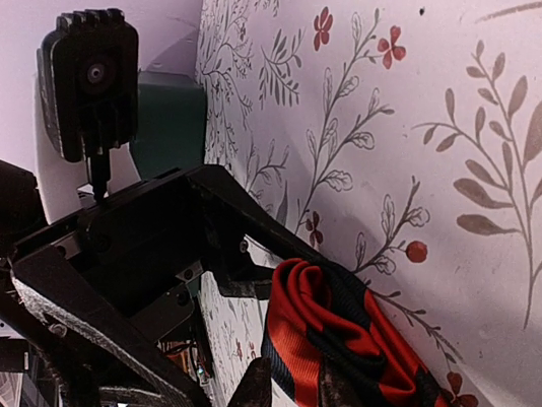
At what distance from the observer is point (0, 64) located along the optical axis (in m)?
0.421

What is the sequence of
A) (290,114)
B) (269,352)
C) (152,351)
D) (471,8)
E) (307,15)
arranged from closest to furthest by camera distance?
(471,8) < (152,351) < (269,352) < (307,15) < (290,114)

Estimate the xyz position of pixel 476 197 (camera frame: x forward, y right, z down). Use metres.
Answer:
(0.063, 0.042, -0.001)

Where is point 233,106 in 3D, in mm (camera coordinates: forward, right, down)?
(255, -29, -74)

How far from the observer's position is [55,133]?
0.107 meters

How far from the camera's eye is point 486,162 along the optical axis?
60mm

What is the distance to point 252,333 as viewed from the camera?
0.763 ft

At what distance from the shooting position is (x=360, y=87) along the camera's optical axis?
0.330ft

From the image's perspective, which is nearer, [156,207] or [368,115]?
[368,115]

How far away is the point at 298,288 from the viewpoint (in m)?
0.103

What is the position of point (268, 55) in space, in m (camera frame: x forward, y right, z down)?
(0.179, -0.002, -0.081)

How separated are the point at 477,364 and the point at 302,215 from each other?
0.096 m

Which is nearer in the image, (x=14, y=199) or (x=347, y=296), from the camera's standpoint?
(x=347, y=296)

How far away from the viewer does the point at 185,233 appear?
0.165 m

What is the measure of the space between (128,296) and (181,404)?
8.0cm

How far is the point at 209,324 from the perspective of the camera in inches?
16.55

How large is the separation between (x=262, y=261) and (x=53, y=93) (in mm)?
143

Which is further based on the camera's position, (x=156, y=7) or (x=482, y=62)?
(x=156, y=7)

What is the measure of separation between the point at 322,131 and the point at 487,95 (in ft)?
0.237

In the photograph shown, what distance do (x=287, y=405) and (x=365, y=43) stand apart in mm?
179

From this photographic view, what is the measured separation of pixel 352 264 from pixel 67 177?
0.123m

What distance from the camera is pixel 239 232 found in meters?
0.163

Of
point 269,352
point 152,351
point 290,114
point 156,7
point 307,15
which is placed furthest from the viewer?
point 156,7
